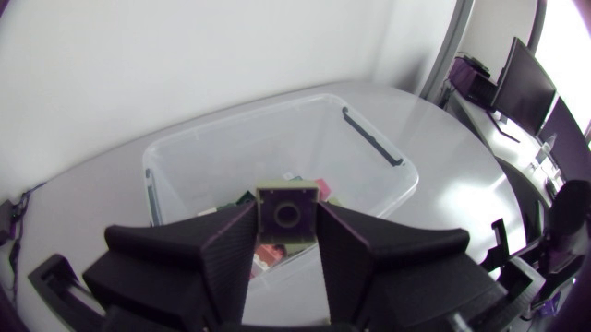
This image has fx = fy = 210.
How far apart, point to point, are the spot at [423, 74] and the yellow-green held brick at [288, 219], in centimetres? About 152.8 centimetres.
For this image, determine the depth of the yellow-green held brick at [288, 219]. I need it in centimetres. The depth is 10.7 centimetres.
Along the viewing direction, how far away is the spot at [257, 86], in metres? Approximately 0.575 metres.
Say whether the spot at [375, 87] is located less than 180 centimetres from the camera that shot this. yes
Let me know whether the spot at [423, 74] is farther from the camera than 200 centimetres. no
